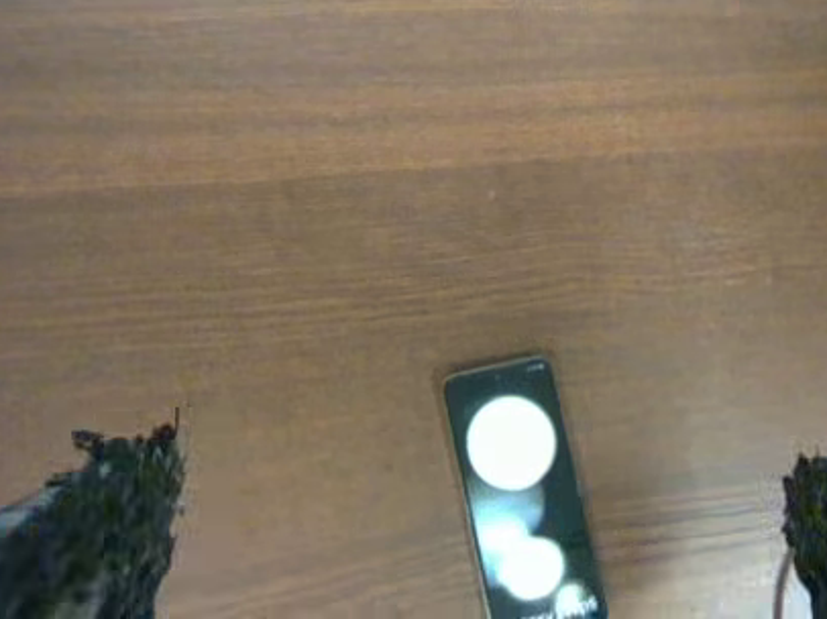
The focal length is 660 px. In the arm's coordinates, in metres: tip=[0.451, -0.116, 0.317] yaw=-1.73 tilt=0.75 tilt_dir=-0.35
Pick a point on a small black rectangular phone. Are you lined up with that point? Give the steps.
Small black rectangular phone: at (538, 569)
Spot straight below the gripper: (401, 455)
Gap right in the image ≈ 0.086 m
Gap up in the image ≈ -0.066 m
Image right, in the arm's axes = (cos(yaw), sin(yaw)) = (cos(-1.73), sin(-1.73)) = (-0.159, -0.987)
Image up, in the arm's axes = (-sin(yaw), cos(yaw)) = (0.987, -0.159)
Move = gap right · image right + gap up · image up = 0.086 · (-0.159, -0.987) + (-0.066) · (0.987, -0.159) = (-0.079, -0.074) m
Goal = tip + move = (0.451, -0.116) + (-0.079, -0.074) = (0.372, -0.190) m
Distance to move = √((-0.079)² + (-0.074)²) = 0.108 m
Lined up (within 0.02 m)? 0.108 ≥ 0.02, so no
